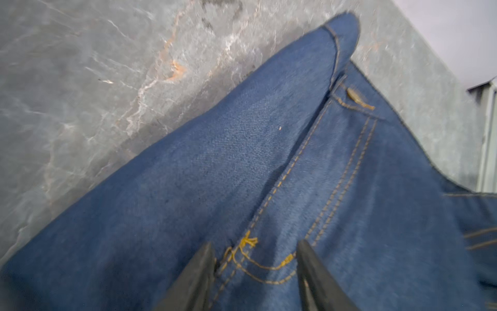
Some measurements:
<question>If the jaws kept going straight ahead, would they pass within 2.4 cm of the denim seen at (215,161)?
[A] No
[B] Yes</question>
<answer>A</answer>
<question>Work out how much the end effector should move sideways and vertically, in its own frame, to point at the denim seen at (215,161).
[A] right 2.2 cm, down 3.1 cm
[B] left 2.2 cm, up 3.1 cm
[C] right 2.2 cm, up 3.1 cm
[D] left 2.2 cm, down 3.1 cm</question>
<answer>B</answer>
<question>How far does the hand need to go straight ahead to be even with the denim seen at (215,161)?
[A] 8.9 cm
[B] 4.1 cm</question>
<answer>B</answer>
